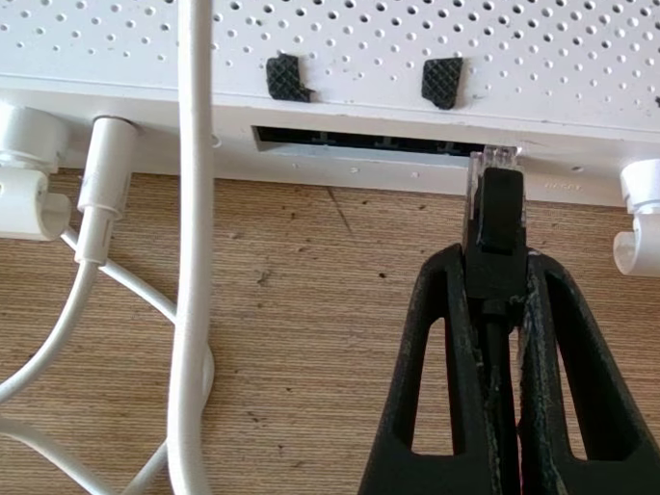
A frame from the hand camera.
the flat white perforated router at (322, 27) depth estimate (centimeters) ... 14.1
